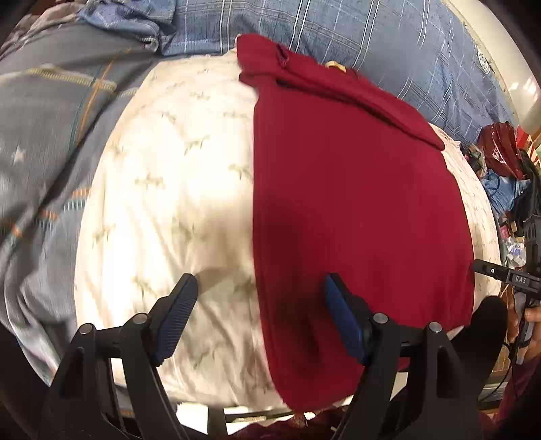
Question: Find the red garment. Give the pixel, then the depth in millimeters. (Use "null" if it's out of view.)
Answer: 355,210, 154 mm

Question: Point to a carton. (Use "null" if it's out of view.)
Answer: null

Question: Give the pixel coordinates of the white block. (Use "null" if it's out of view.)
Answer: null

